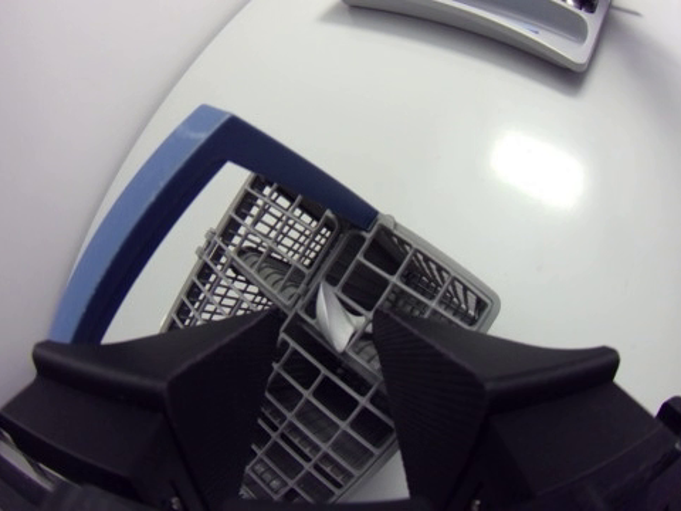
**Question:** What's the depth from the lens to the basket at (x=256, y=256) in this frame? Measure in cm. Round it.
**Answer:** 17 cm.

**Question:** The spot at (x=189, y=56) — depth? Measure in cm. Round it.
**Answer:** 51 cm.

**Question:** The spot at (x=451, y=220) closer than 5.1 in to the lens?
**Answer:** Nope.

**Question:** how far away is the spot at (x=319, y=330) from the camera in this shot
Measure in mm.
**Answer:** 128 mm.

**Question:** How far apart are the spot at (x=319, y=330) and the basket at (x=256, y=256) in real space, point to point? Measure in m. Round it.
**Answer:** 0.06 m.

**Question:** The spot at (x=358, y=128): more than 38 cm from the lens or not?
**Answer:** Nope.

